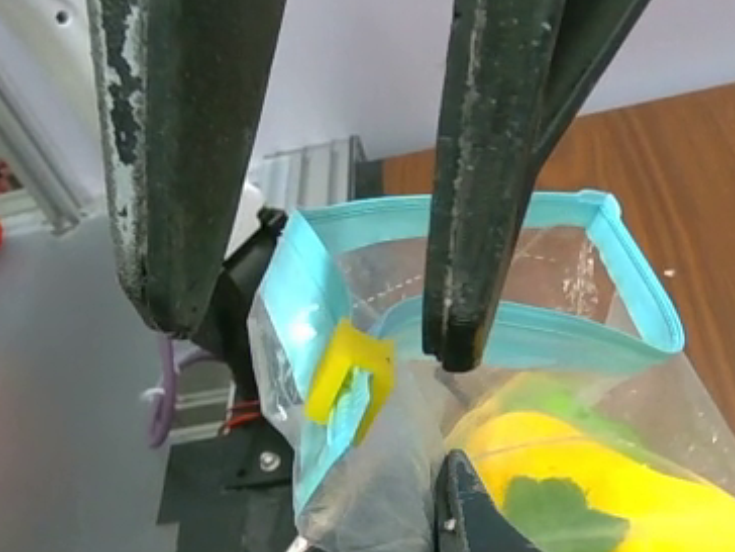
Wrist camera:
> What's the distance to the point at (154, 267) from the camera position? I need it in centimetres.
8.3
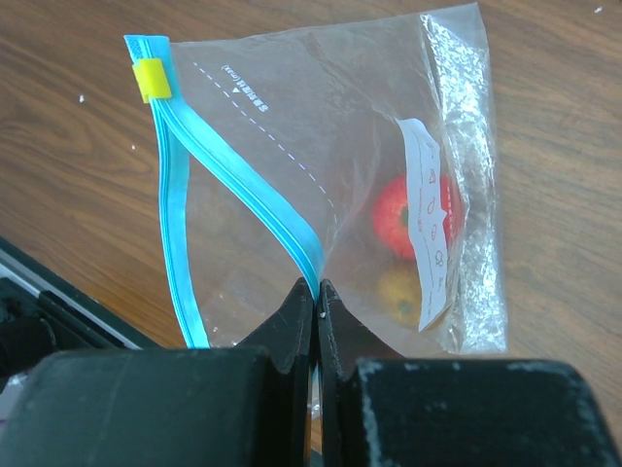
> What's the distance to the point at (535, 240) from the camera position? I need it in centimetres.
28.6
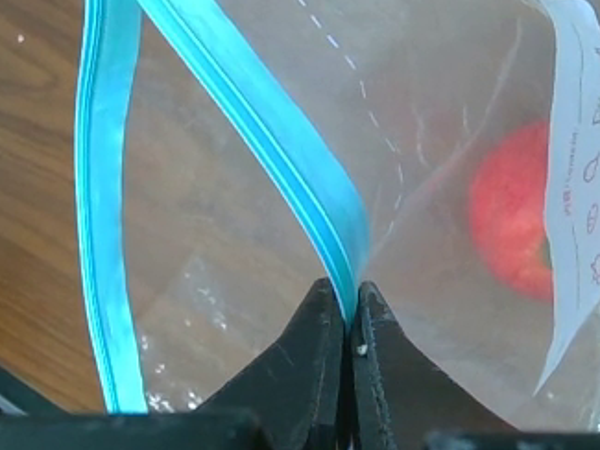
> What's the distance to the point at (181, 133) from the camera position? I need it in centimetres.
37.7
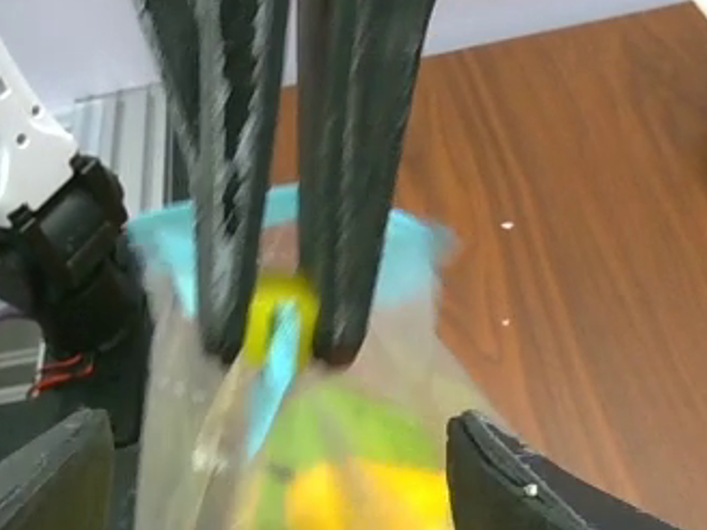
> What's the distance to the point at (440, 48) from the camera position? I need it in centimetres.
79.3
